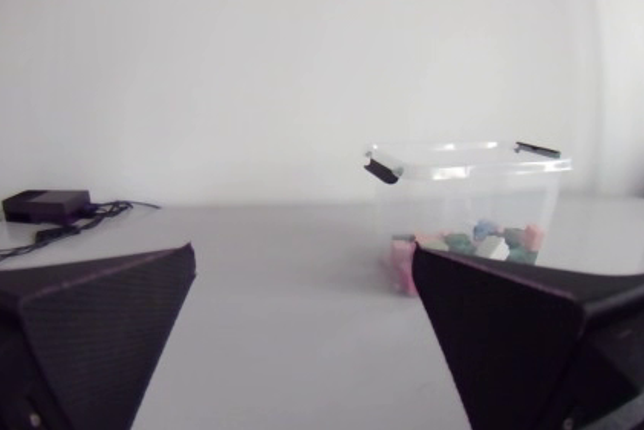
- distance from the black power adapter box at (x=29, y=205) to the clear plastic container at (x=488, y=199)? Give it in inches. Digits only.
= 36.2
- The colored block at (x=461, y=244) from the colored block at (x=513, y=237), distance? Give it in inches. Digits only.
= 3.3
